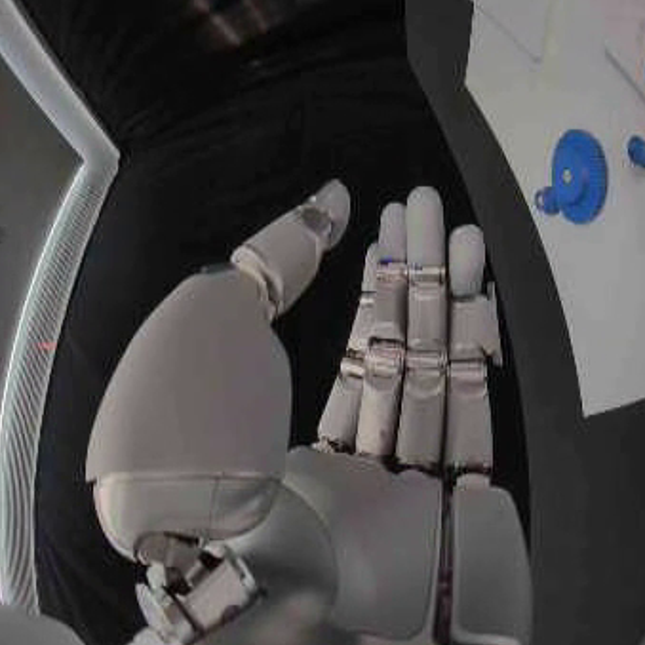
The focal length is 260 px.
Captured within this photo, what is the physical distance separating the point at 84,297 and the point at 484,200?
166.2 centimetres

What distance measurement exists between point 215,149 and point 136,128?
0.702m

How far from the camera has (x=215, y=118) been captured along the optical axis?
1.098 m

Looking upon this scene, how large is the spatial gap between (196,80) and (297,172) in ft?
2.652

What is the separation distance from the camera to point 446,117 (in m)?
0.388

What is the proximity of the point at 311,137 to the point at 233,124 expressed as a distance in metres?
0.447

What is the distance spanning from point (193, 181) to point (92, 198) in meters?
0.797

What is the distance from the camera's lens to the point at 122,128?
1106 millimetres

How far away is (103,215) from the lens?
3.785ft

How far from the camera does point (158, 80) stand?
957mm

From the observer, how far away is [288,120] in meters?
0.972

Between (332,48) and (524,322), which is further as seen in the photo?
(332,48)

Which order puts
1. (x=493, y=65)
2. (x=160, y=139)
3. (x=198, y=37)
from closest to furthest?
1. (x=493, y=65)
2. (x=198, y=37)
3. (x=160, y=139)

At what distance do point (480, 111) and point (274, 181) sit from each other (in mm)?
768

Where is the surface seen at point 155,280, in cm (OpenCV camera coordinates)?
(-68.7, -13.1, 91.7)

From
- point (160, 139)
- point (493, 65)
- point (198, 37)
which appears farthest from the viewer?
point (160, 139)

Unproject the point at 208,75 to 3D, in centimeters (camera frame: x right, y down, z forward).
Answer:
(-58.0, -102.2, 100.6)

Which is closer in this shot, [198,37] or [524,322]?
[524,322]

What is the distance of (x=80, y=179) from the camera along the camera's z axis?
98.3 cm

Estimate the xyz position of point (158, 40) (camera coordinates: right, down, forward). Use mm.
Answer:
(-787, -1095, 792)

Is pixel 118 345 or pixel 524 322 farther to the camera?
pixel 118 345

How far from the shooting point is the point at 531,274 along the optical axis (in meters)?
0.248

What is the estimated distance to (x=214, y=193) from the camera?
96.2 cm
